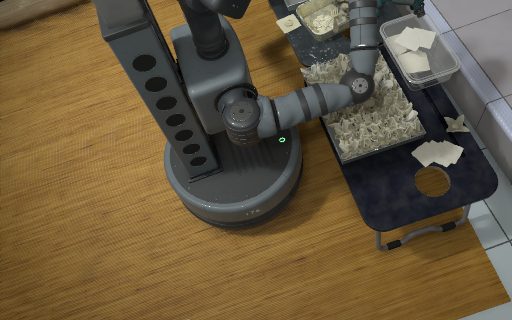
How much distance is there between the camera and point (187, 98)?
3.908 ft

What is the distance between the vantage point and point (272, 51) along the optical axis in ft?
6.41

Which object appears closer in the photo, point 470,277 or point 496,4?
point 470,277

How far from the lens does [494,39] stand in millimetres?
1613

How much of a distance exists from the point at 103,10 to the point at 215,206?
699 mm

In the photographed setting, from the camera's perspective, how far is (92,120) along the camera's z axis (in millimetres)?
1929

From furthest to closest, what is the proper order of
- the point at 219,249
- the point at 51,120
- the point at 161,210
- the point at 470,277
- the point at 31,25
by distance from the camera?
the point at 31,25
the point at 51,120
the point at 161,210
the point at 219,249
the point at 470,277

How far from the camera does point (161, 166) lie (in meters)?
1.78

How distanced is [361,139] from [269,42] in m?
0.79

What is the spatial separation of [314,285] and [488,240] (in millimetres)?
557

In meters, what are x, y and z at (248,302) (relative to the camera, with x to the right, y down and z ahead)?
(-0.024, 0.448, 1.491)

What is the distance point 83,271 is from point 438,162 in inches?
47.35

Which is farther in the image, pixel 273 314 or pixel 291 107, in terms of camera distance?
pixel 273 314

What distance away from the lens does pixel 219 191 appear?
1.44 metres

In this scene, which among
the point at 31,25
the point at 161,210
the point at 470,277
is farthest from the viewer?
the point at 31,25

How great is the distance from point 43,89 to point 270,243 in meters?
1.23

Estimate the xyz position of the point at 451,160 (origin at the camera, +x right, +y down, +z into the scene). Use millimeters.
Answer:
(548, 1, 1329)

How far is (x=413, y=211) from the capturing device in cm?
127.9

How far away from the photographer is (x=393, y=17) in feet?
5.26

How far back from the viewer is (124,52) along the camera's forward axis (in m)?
0.97

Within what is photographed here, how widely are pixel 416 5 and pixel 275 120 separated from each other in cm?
46.1

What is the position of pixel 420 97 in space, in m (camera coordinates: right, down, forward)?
(0.500, -0.190, 1.442)

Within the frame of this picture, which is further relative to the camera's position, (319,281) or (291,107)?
(319,281)
